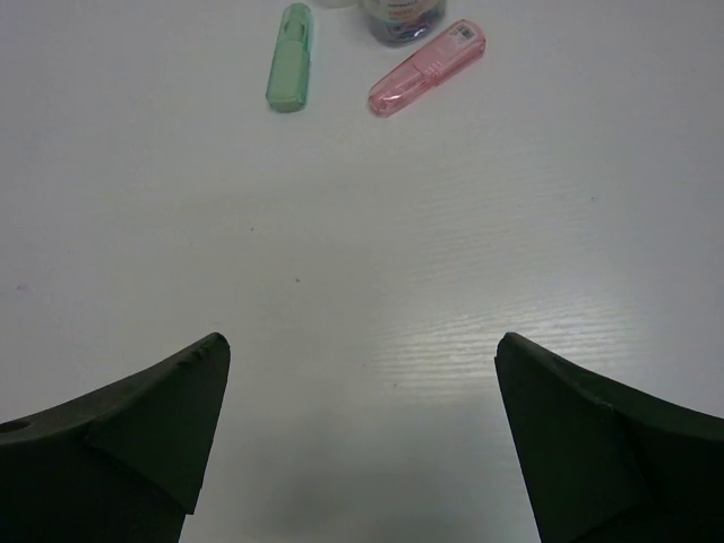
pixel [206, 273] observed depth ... 28.0 centimetres.
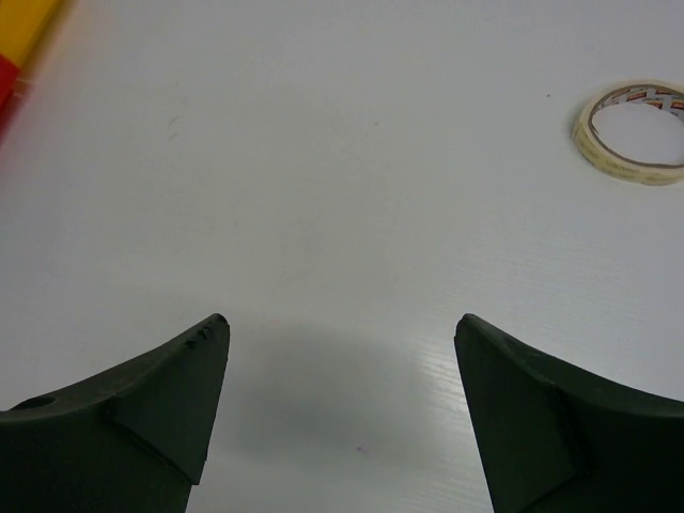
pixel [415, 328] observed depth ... 30.6 centimetres.
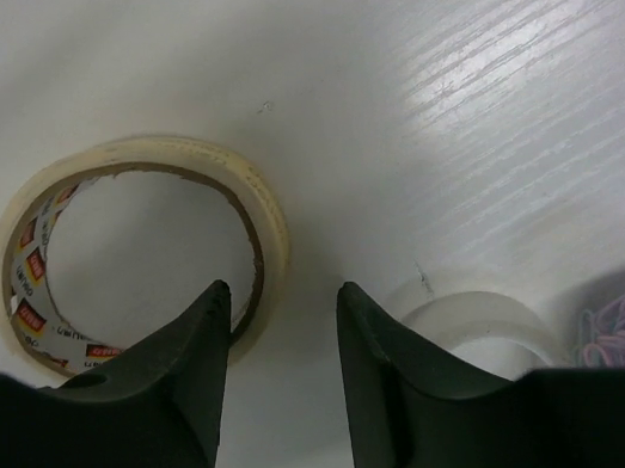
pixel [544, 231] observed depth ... 14.4 centimetres.
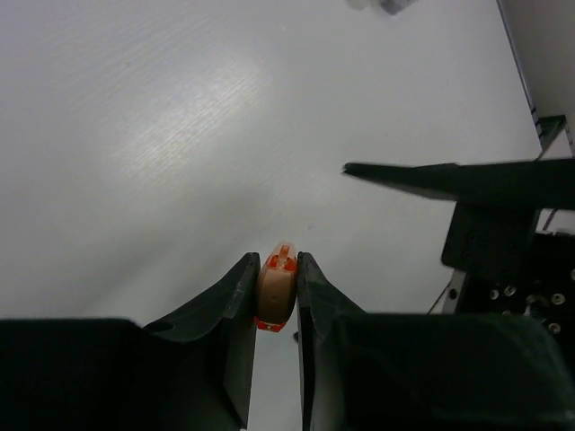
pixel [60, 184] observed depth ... 29.0 centimetres.
